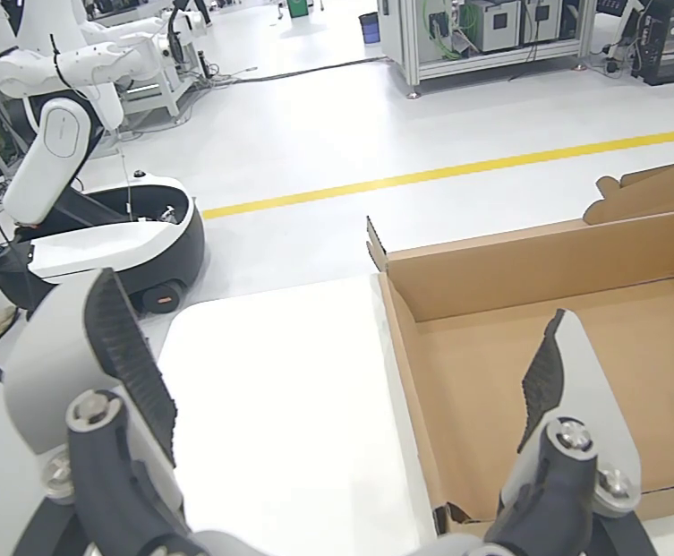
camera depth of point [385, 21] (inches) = 118.8
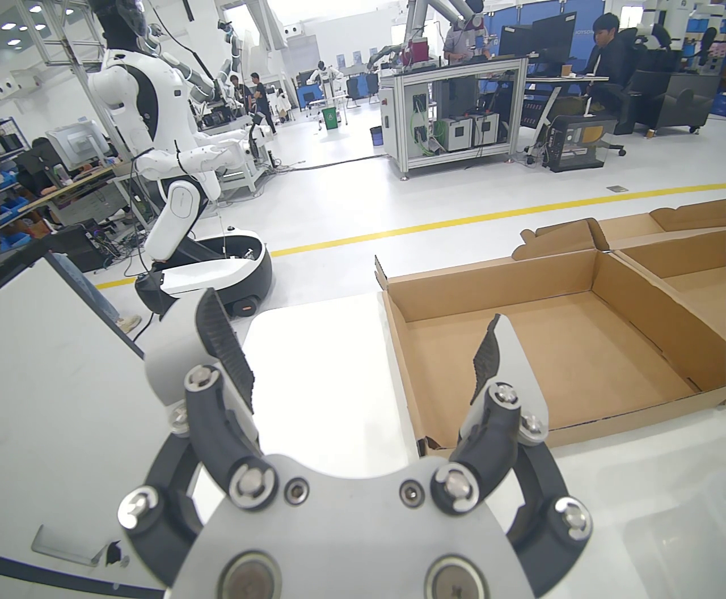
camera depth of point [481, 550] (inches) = 2.0
